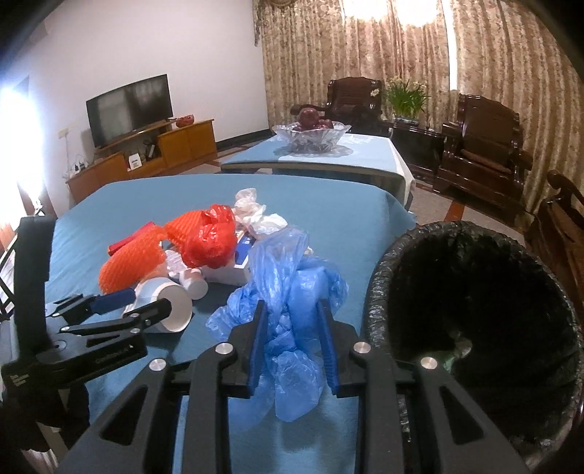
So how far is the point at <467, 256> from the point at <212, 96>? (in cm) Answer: ~367.7 centimeters
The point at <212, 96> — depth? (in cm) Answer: ~269.2 centimeters
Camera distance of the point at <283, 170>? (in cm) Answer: ~64.1 centimeters
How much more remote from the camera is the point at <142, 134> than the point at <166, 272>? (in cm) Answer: ~188.8 centimeters
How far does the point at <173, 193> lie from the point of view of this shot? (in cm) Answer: ~52.0 centimeters
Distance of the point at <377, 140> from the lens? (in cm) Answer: ~88.4 centimeters
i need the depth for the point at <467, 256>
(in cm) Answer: ~25.9 centimeters
